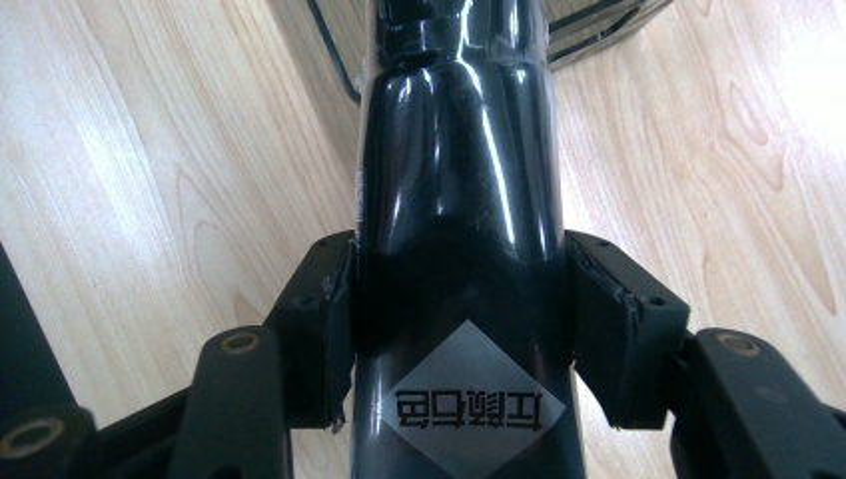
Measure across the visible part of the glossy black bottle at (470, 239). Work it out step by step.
Physical span ≈ 4.1 cm
Edge pixels: (358, 239), (561, 239)
Apparent span = 561 − 358 = 203 px
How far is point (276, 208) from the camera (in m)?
0.22
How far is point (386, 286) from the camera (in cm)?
8.4
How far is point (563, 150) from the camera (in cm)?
22.3
